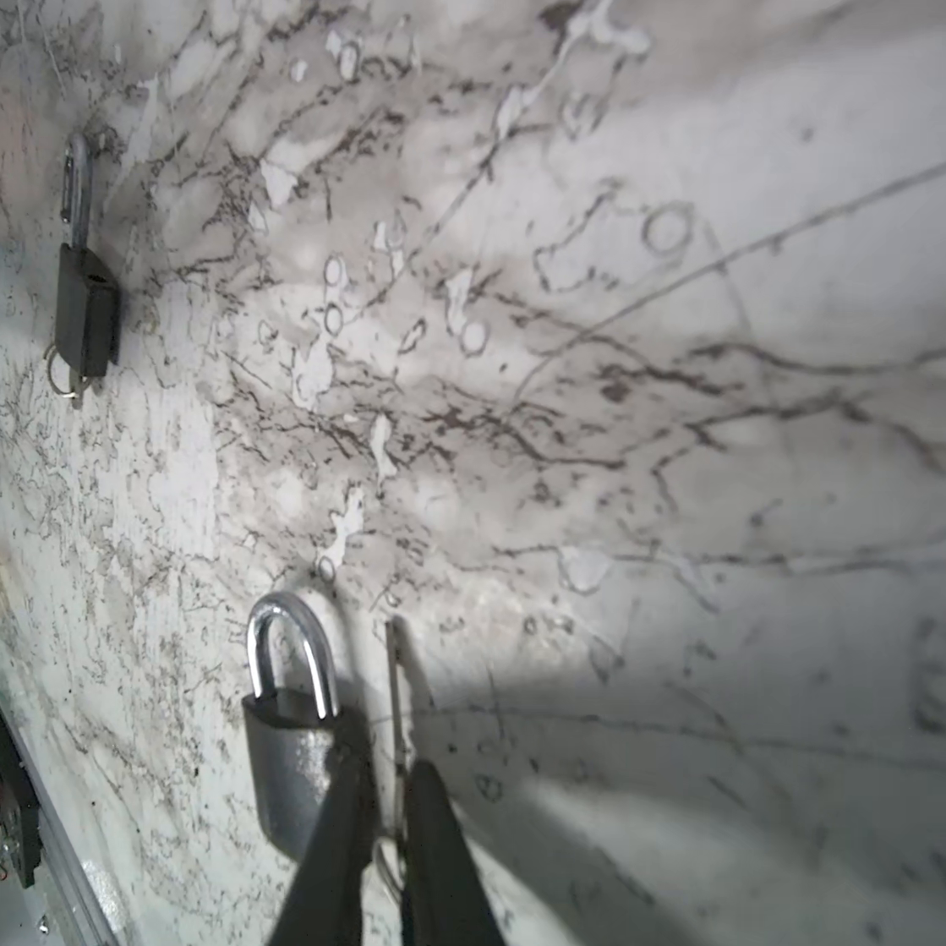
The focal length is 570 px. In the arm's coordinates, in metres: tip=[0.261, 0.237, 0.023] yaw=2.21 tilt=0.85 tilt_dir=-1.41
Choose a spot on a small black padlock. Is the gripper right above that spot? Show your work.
Small black padlock: pixel (295, 775)
Where the gripper would land: (428, 762)
Error right in the picture ≈ -0.023 m
Error up in the picture ≈ -0.008 m
Picture right, in the arm's axes = (cos(yaw), sin(yaw)) = (cos(2.21), sin(2.21)) = (-0.597, 0.803)
Picture up, in the arm's axes = (-sin(yaw), cos(yaw)) = (-0.803, -0.597)
Move = error right * picture right + error up * picture up = -0.023 * (-0.597, 0.803) + (-0.008) * (-0.803, -0.597) = (0.020, -0.014) m
New position = tip + move = (0.261, 0.237) + (0.020, -0.014) = (0.281, 0.223) m
Length of the move = sqrt(0.020^2 + (-0.014)^2) = 0.024 m
Lined up (within 0.02 m)? 0.024 >= 0.02, so no
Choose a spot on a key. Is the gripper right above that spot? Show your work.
Key: pixel (397, 686)
Where the gripper would land: (428, 762)
Error right in the picture ≈ -0.007 m
Error up in the picture ≈ 0.010 m
Picture right, in the arm's axes = (cos(yaw), sin(yaw)) = (cos(2.21), sin(2.21)) = (-0.597, 0.803)
Picture up, in the arm's axes = (-sin(yaw), cos(yaw)) = (-0.803, -0.597)
Move = error right * picture right + error up * picture up = -0.007 * (-0.597, 0.803) + 0.010 * (-0.803, -0.597) = (-0.004, -0.012) m
New position = tip + move = (0.261, 0.237) + (-0.004, -0.012) = (0.257, 0.225) m
Length of the move = sqrt((-0.004)^2 + (-0.012)^2) = 0.013 m
Lined up (within 0.02 m)? 0.013 < 0.02, so yes
